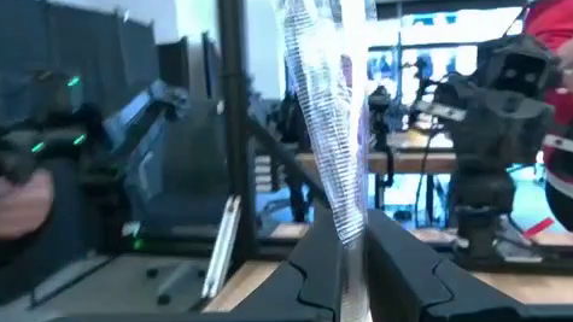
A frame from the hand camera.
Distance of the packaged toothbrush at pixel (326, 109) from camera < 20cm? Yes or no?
Yes
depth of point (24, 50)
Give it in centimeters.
227.3cm
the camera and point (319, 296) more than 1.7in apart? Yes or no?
Yes
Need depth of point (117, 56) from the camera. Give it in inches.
117.7in
